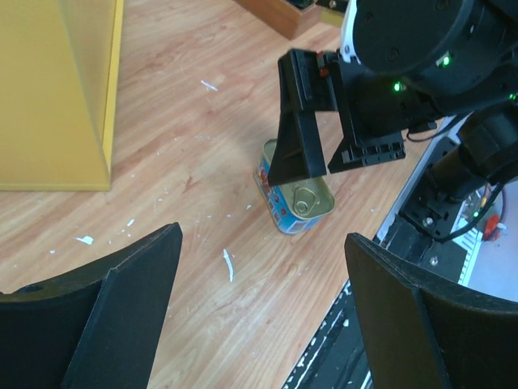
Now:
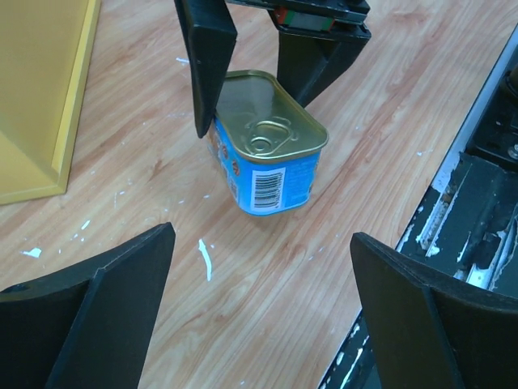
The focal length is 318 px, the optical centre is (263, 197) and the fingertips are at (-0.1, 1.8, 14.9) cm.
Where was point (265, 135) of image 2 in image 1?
[304, 200]
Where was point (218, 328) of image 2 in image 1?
[238, 315]
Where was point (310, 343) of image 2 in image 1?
[296, 330]
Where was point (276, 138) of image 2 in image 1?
[310, 203]
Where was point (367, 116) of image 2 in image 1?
[343, 174]
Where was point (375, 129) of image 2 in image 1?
[347, 185]
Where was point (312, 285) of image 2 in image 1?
[300, 292]
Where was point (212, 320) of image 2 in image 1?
[234, 309]
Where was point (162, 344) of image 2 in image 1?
[198, 323]
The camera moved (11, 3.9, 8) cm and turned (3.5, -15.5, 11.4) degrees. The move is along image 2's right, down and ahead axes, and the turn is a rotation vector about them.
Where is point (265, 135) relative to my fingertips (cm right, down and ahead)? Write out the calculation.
Same point in image 1: (304, 200)
Lens distortion: small
With the camera's turn undone = (304, 200) rotated by (-3.5, 15.5, -11.4) degrees = (398, 203)
Shift in x = 398 - 265 = 133 px
Pixels from centre = 398 - 263 = 135 px
Depth = (focal length * move right - pixels from centre * move ahead) / shift = (318 * 11 - 135 * 8) / 133 = (3498 - 1080) / 133 = 2418 / 133 = 18.2 cm
Right of the camera = (x - centre x) * depth / focal length = (265 - 263) * 18.2 / 318 = 0.1 cm
Down from the camera = (y - centre y) * depth / focal length = (135 - 197) * 18.2 / 318 = -3.5 cm
From the fingertips = (right, down, depth) - fingertips = (0.1, -3.5, 18.2) - (-0.1, 1.8, 14.9) = (0.2, -5.3, 3.3) cm
Is that point where the fingertips would close? no
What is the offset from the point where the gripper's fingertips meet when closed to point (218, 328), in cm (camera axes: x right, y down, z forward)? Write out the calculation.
Same point in image 1: (238, 315)
Lens distortion: small
With the camera's turn undone = (238, 315) rotated by (-3.5, 15.5, -11.4) degrees = (352, 335)
Shift in x = 352 - 218 = 134 px
Pixels from centre = 352 - 263 = 89 px
Depth = (focal length * move right - pixels from centre * move ahead) / shift = (318 * 11 - 89 * 8) / 134 = (3498 - 712) / 134 = 2786 / 134 = 20.8 cm
Right of the camera = (x - centre x) * depth / focal length = (218 - 263) * 20.8 / 318 = -2.9 cm
Down from the camera = (y - centre y) * depth / focal length = (328 - 197) * 20.8 / 318 = 8.6 cm
From the fingertips = (right, down, depth) - fingertips = (-2.9, 8.6, 20.8) - (-0.1, 1.8, 14.9) = (-2.8, 6.8, 5.9) cm
Is that point where the fingertips would close? no
